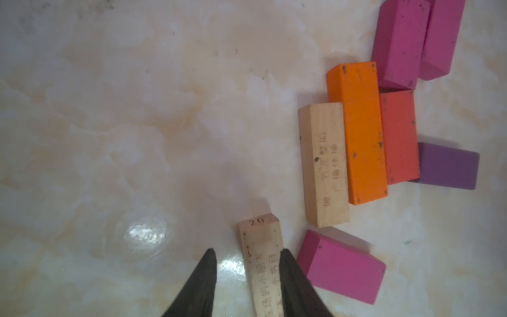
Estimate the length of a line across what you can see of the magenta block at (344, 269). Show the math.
Physical size ≈ 6.3 cm
Edges: (298, 253), (381, 282)
Size in pixels = √((381 - 298)² + (282 - 253)²) = 88 px
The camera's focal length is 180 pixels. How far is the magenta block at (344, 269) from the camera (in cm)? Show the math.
Depth = focal length × physical size / size in pixels = 180 × 6.3 / 88 = 12.9 cm
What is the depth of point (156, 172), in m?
0.107
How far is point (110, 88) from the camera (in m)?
0.101
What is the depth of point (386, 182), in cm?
12.4
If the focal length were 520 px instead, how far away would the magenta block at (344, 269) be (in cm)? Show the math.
Depth = focal length × physical size / size in pixels = 520 × 6.3 / 88 = 37.2 cm
